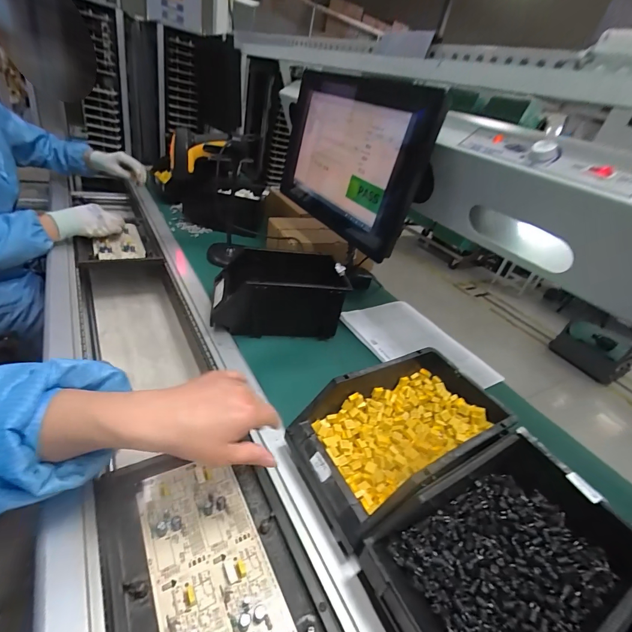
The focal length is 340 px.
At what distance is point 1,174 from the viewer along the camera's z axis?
80.8 centimetres

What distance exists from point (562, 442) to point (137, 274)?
3.299ft

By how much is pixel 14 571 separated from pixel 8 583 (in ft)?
0.080

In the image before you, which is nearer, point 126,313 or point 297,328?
point 297,328

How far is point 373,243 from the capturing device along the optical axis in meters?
0.628

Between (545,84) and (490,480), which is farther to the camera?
(545,84)

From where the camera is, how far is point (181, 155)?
36.62 inches

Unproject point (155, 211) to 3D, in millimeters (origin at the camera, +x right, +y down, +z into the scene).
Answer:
(-484, -313, 1019)

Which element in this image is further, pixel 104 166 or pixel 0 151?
pixel 104 166

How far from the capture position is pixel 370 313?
79.8 centimetres

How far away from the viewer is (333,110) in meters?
0.696

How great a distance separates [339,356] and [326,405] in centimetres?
21.5

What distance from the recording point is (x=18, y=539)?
0.892 m

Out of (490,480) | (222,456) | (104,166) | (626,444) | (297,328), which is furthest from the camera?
(626,444)

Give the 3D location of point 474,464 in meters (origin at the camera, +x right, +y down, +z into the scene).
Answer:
(0.165, 0.155, 0.353)

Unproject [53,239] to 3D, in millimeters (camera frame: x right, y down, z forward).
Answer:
(-588, -171, 760)

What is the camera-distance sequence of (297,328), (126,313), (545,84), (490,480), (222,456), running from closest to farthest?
(222,456)
(490,480)
(545,84)
(297,328)
(126,313)

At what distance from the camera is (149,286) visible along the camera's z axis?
2.982ft

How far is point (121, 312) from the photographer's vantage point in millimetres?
819

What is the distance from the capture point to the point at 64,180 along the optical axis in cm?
135.0

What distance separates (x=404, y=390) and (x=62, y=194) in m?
1.297

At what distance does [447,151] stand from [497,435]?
0.431m
